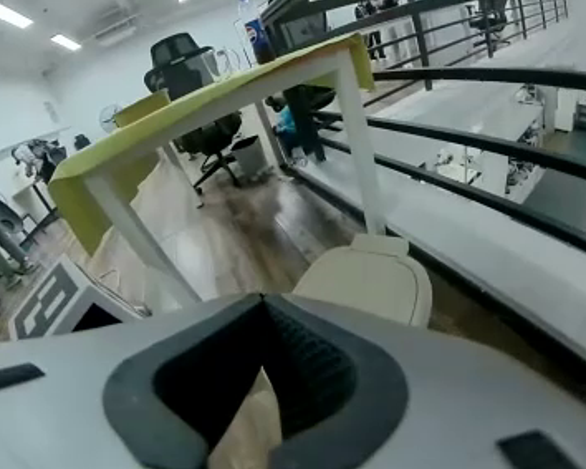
Of point (270,131) and the bin at (361,285), is the latter farther from the camera? Format: JSON
Answer:
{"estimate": false}
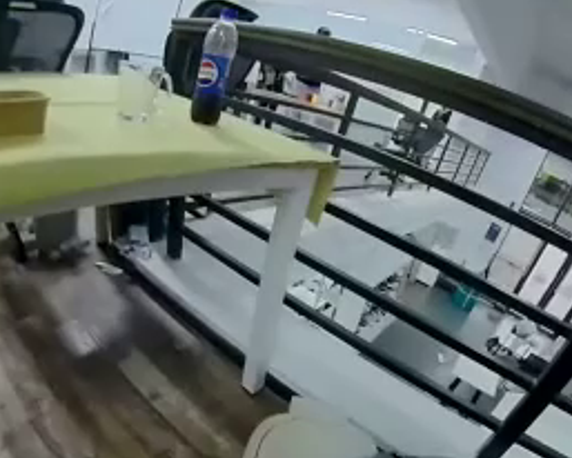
Of the bin at (297,443) and point (205,1), is the latter farther from the camera? Format: JSON
Answer:
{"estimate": true}
